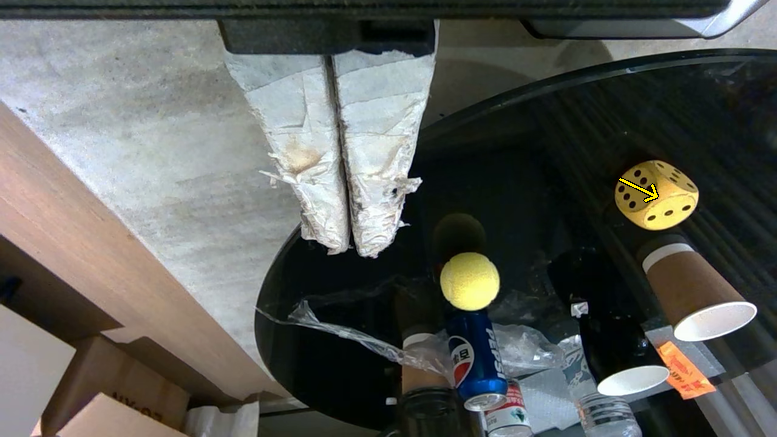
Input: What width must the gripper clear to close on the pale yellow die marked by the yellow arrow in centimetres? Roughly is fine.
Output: 7
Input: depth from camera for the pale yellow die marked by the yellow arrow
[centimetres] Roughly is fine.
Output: 35
